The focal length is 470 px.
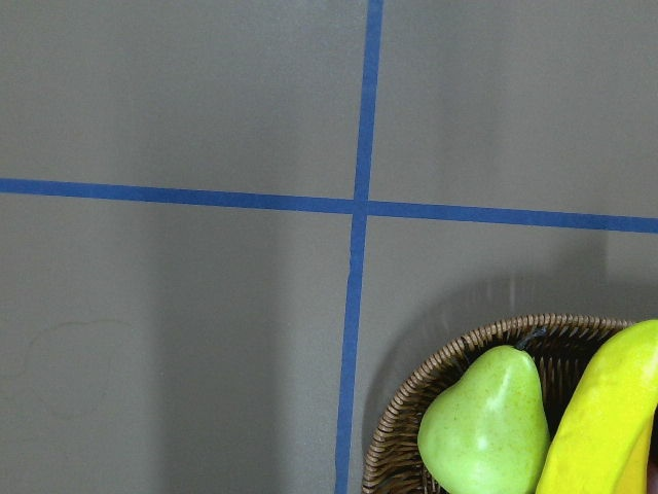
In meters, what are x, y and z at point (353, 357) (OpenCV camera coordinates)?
(0.017, 0.078, 0.330)

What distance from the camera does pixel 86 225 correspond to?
0.329 m

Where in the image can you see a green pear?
(483, 424)

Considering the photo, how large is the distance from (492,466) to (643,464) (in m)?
0.082

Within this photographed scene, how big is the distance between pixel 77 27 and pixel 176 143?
4.05 inches

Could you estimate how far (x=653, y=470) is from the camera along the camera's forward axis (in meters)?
0.268

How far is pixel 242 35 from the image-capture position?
317mm

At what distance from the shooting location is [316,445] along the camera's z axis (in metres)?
0.335

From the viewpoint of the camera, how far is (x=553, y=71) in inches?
12.30

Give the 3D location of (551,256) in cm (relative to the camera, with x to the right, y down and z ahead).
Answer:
(15.1, 0.8, 32.1)

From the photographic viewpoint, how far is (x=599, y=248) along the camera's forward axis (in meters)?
0.320

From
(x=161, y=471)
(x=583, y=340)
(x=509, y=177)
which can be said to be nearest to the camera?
(x=583, y=340)

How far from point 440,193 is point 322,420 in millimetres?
177

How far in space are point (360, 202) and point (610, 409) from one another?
0.605ft

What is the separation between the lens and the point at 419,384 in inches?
11.43

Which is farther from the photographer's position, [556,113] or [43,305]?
[43,305]

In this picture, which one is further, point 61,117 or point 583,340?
point 61,117

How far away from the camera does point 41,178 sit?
0.328 m
